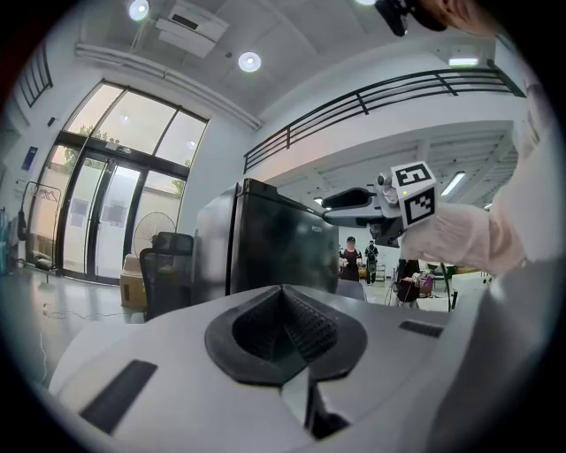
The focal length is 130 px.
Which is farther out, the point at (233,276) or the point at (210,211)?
the point at (210,211)
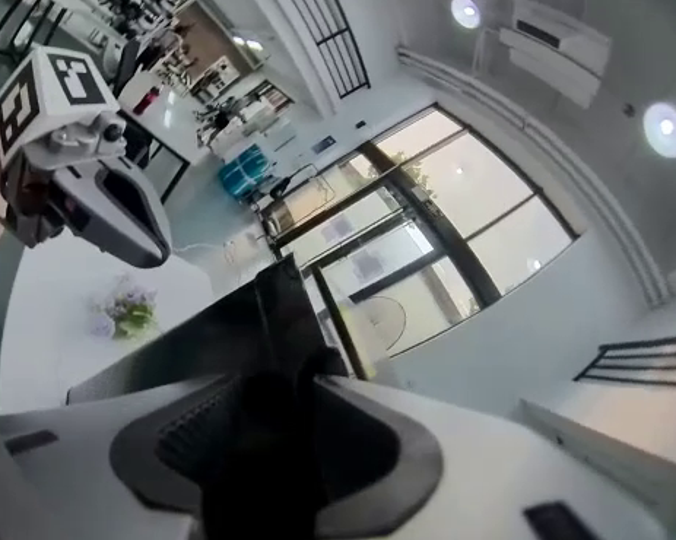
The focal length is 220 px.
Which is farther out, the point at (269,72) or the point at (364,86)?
the point at (269,72)
